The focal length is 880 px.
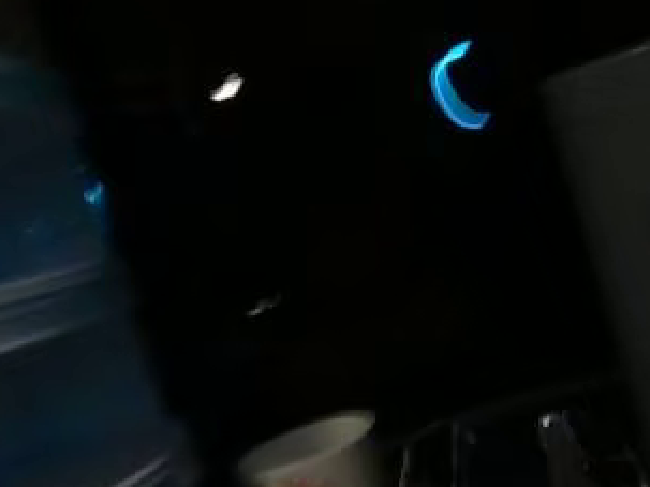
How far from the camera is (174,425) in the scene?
1.614 ft

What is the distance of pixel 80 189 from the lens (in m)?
0.516

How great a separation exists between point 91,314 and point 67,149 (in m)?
0.123

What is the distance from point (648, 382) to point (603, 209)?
9.4cm

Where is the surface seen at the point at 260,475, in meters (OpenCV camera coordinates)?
(-0.035, 0.129, 0.484)

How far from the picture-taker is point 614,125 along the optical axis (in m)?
0.404

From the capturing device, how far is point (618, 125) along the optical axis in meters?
0.403

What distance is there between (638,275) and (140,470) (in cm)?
25.9

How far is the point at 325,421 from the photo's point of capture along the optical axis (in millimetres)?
551

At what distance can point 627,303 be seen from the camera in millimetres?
424

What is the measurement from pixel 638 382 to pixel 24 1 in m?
0.395

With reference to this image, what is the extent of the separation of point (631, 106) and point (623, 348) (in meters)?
0.129

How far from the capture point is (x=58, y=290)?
0.411 m

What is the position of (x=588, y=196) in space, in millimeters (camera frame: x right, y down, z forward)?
(132, -24, 427)

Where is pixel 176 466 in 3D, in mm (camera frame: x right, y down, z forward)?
(-74, 113, 446)

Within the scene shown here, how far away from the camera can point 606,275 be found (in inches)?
17.09

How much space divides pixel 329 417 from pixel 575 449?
482 mm

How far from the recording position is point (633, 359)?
0.434 metres
